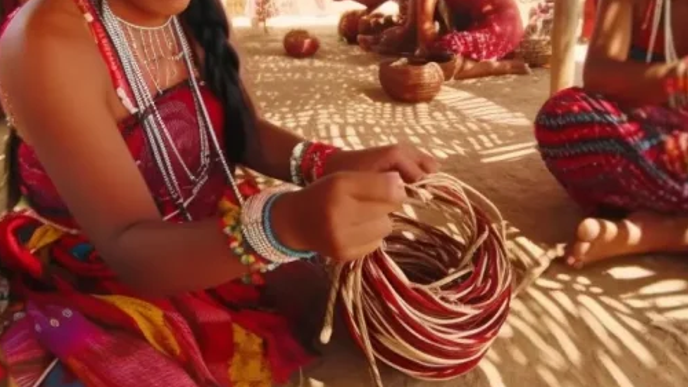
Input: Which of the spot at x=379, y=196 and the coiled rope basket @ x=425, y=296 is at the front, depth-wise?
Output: the spot at x=379, y=196
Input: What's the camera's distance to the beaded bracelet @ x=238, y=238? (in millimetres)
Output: 808 mm
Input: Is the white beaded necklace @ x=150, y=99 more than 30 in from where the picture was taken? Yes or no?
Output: yes
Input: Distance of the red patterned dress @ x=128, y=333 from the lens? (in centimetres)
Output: 92.6 cm
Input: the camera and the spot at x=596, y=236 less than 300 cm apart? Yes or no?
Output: yes
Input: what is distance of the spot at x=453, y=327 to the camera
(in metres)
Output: 0.985 m
